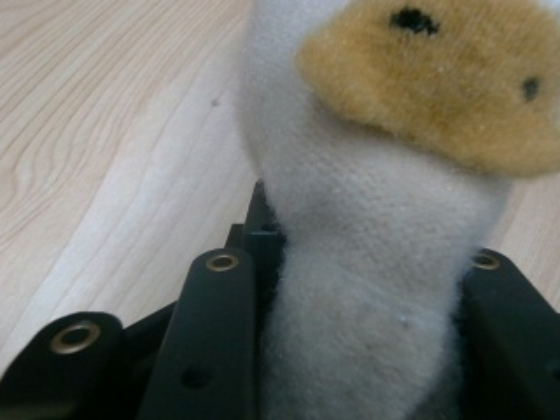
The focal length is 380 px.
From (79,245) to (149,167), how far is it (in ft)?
0.146

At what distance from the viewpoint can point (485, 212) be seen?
0.199ft

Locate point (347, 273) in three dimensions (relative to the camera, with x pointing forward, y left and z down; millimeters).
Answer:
(62, -11, 10)

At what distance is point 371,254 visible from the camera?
0.198 feet

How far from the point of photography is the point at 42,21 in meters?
0.202

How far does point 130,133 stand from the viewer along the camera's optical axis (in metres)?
0.183

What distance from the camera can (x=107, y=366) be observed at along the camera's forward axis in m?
0.060

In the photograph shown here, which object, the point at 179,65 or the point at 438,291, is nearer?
the point at 438,291

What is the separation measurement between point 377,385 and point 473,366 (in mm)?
18

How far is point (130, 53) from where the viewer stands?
19.8 centimetres

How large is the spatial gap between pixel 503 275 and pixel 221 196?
4.94 inches

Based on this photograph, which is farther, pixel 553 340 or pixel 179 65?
pixel 179 65

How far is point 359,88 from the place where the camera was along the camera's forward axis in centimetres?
5.8

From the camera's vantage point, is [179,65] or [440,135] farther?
[179,65]

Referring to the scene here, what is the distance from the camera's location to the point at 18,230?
166 millimetres

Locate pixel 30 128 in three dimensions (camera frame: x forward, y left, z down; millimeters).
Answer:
(182, 115, -38)

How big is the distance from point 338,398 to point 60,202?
0.509ft

